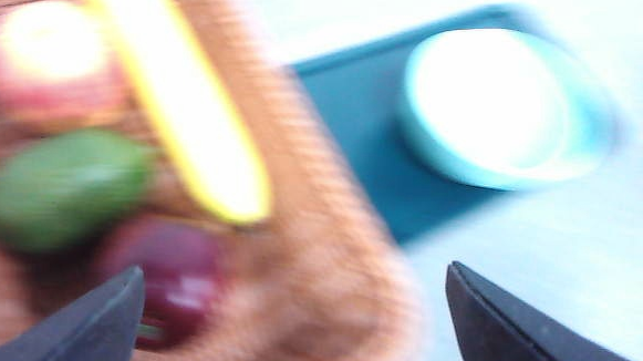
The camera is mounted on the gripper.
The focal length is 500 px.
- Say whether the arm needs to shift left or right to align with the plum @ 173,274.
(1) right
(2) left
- (2) left
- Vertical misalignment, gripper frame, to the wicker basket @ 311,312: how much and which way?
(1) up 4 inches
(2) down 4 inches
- (2) down 4 inches
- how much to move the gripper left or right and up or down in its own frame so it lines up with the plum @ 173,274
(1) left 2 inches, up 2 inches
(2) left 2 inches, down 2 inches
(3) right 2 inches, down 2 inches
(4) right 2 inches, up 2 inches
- (2) left 2 inches, down 2 inches
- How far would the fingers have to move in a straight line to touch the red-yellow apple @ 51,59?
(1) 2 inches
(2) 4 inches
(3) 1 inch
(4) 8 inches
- (4) 8 inches
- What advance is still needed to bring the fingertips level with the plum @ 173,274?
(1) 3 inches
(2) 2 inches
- (1) 3 inches
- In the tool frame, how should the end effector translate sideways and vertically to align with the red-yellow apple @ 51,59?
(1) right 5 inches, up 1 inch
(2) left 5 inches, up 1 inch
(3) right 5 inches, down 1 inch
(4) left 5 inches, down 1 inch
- (2) left 5 inches, up 1 inch
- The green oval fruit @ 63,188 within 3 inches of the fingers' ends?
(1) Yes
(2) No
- (2) No
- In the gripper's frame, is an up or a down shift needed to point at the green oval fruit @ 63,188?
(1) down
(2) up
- (1) down
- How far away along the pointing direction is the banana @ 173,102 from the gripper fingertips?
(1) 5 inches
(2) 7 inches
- (2) 7 inches
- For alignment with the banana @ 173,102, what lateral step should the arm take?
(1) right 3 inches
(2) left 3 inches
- (2) left 3 inches
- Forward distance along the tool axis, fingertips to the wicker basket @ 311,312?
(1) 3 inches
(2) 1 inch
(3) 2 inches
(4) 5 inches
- (4) 5 inches
